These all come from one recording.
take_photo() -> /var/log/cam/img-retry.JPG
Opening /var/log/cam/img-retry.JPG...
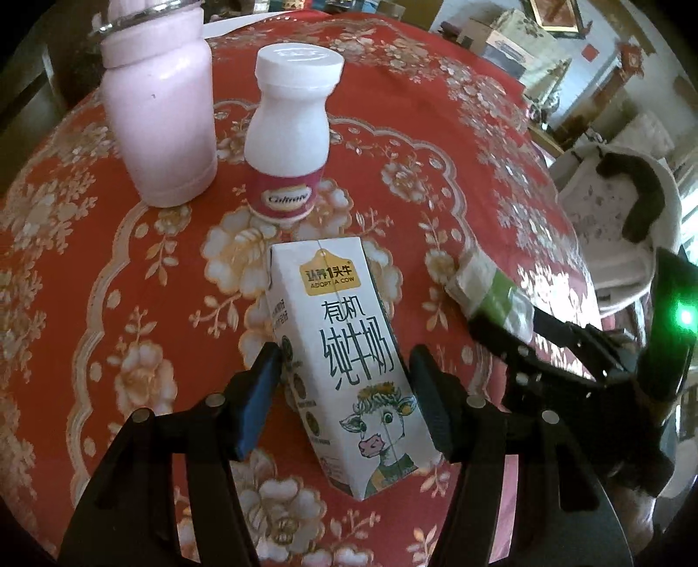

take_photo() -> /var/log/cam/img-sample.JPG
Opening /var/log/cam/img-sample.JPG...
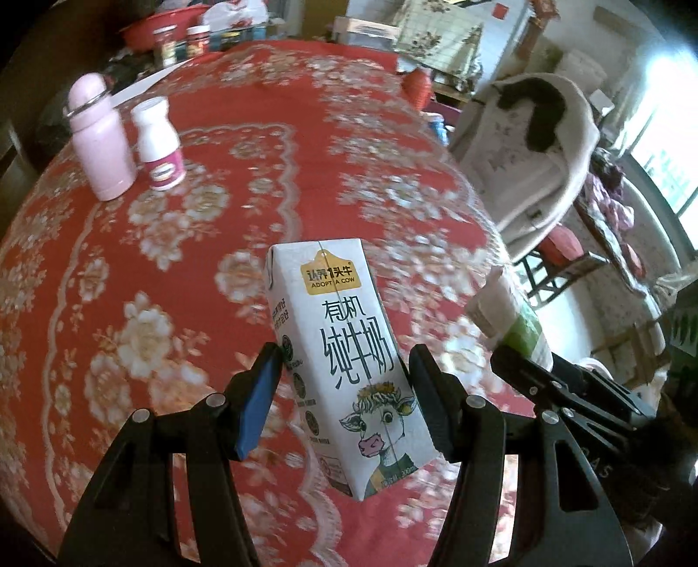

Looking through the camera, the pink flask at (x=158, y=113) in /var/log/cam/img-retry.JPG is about 3.6 inches away.
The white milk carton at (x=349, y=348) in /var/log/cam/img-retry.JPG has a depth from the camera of 4.2 inches.
